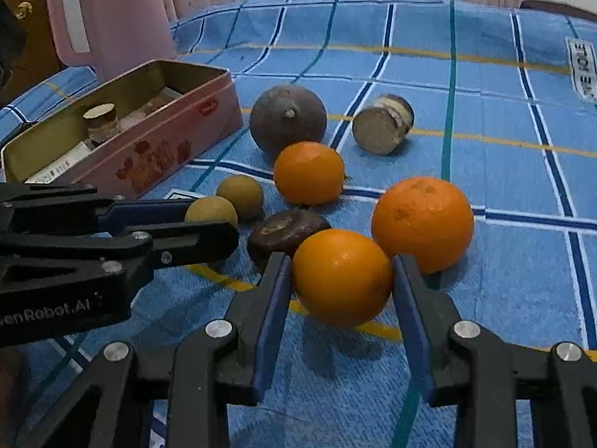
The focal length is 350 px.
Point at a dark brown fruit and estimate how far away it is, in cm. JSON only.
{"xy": [279, 233], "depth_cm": 14.4}
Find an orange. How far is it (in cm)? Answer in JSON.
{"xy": [425, 218], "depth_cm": 14.0}
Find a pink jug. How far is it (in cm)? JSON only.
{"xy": [124, 17], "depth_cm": 39.7}
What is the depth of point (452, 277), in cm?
15.0
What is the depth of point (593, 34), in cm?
30.7
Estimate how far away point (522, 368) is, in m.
0.06
